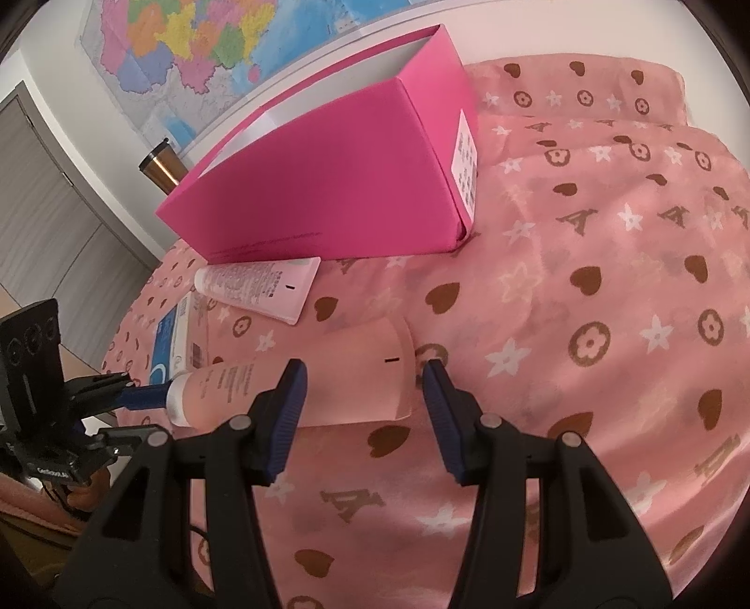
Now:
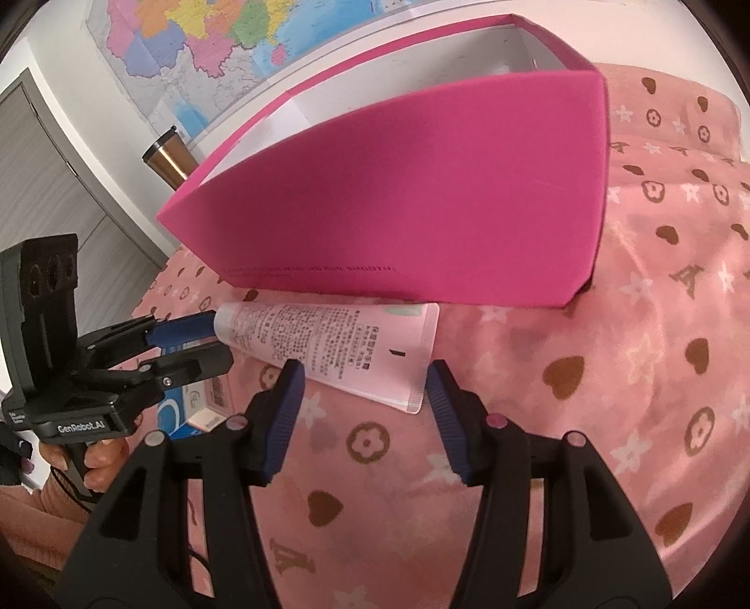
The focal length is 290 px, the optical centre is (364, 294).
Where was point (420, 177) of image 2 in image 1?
[318, 167]
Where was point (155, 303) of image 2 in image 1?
[153, 294]
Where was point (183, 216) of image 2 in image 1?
[177, 210]
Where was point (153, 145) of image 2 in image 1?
[149, 156]
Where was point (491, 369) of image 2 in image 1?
[389, 298]
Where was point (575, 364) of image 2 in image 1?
[451, 288]
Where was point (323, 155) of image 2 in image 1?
[263, 160]
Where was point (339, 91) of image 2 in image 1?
[303, 104]
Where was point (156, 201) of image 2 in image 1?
[149, 208]
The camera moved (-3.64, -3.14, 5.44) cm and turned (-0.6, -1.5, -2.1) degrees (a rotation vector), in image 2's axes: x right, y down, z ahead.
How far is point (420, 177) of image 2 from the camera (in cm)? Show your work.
Same point in image 1: (318, 167)
Lens distortion: too large to triangulate
Estimated depth ≈ 8.7 cm
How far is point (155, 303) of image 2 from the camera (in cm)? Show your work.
Same point in image 1: (153, 294)
Lens distortion: too large to triangulate
Estimated depth ≈ 36.1 cm
